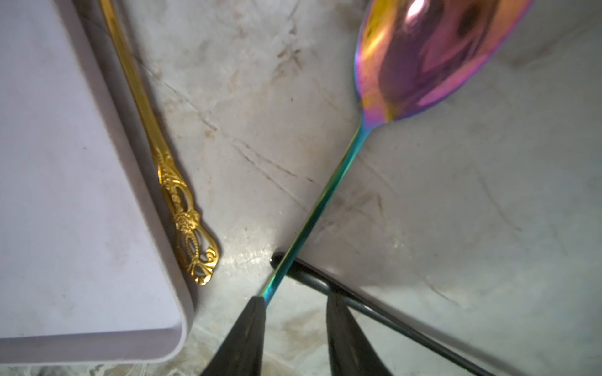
> If the photo were cut along a vertical line running between the teal handle seen at (281, 270) and the rainbow spoon seen at (425, 42), which piece would hold the teal handle seen at (281, 270), the right or left one?
left
> Sorting items by how far they are from the camera, closest first, does the rainbow spoon seen at (425, 42) come after the teal handle seen at (281, 270)?
no
> If the teal handle seen at (281, 270) is to end up where the rainbow spoon seen at (425, 42) is now, must it go right or left in the camera view?
right
> For a time-of-flight sensor at the lens, would the rainbow spoon seen at (425, 42) or the teal handle seen at (281, 270) return its echo earlier? Answer the rainbow spoon seen at (425, 42) or the teal handle seen at (281, 270).
the rainbow spoon
